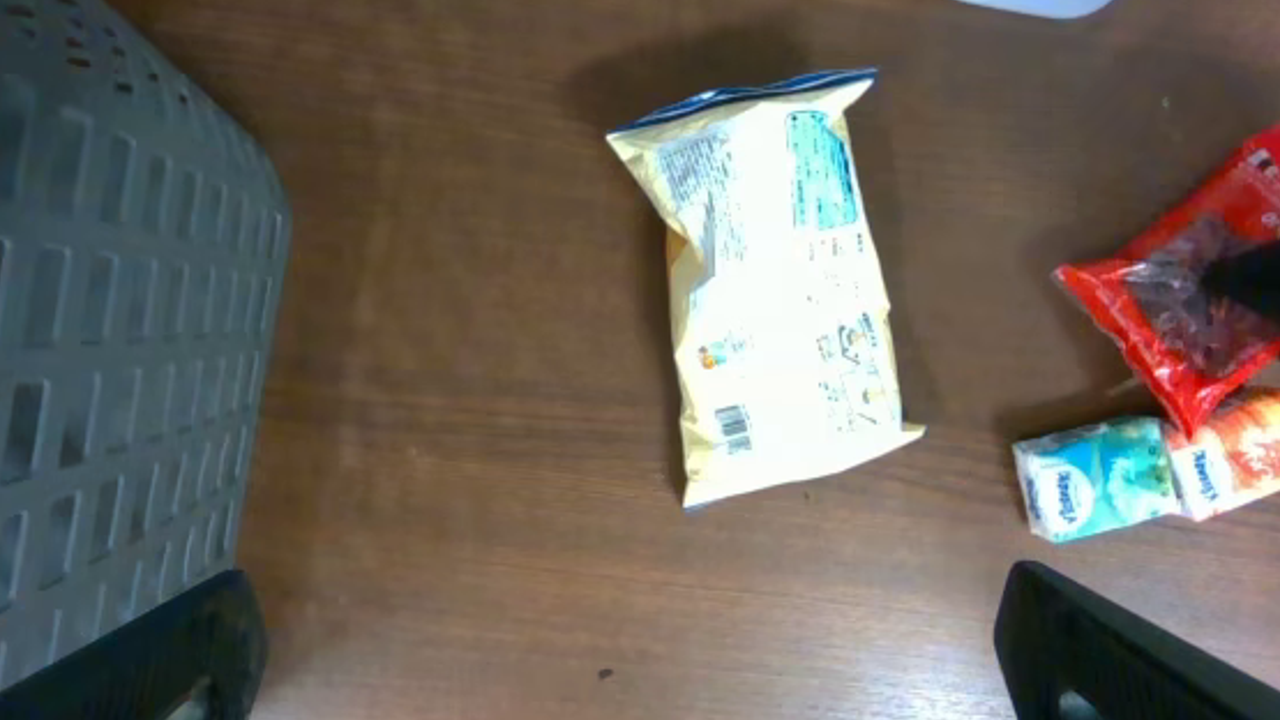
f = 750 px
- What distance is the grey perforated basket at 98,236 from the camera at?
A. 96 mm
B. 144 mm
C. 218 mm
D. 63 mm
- C
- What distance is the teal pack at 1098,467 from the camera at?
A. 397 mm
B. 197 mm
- A
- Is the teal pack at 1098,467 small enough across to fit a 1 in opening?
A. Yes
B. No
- B
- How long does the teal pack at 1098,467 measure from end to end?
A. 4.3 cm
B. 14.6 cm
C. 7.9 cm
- C
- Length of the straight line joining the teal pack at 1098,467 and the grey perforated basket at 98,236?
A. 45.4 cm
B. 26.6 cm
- A
